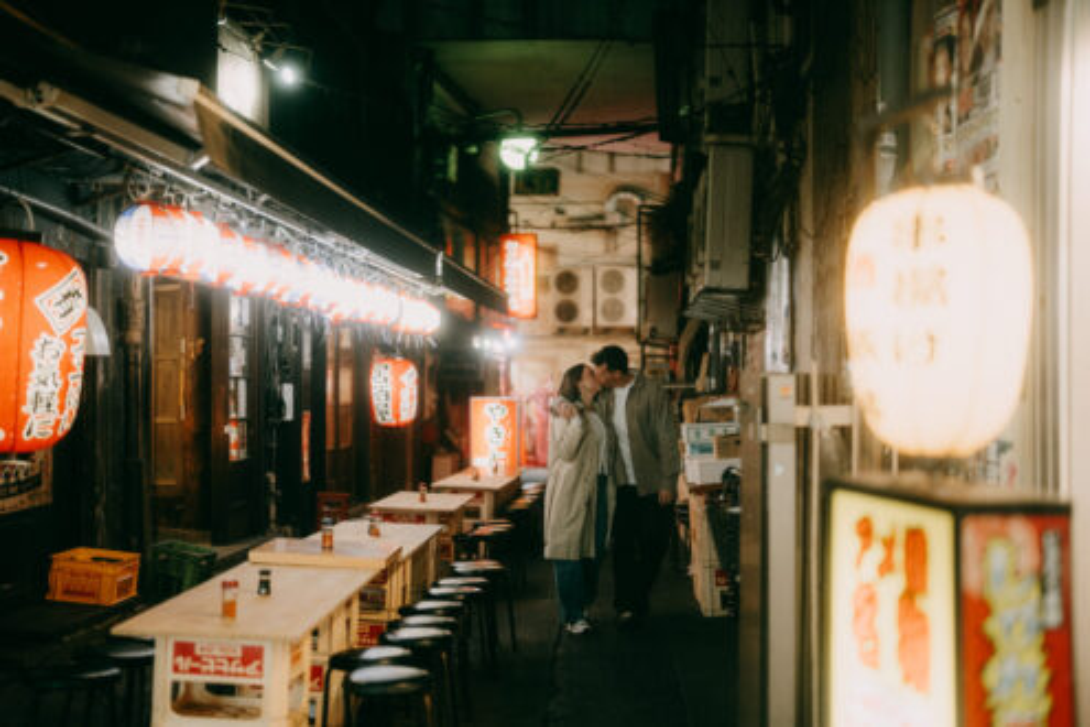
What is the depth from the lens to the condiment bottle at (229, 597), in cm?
636.3
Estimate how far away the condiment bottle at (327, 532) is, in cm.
880.1
